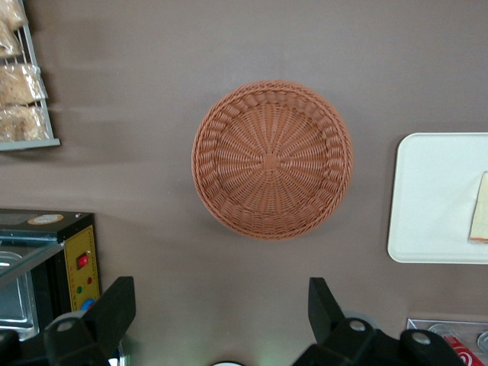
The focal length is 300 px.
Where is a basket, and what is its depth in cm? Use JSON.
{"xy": [271, 155], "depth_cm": 57.4}
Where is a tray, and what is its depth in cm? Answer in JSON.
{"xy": [441, 167], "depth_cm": 56.9}
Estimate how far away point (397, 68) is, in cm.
53.9
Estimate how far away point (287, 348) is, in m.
0.686
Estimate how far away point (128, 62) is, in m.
0.570
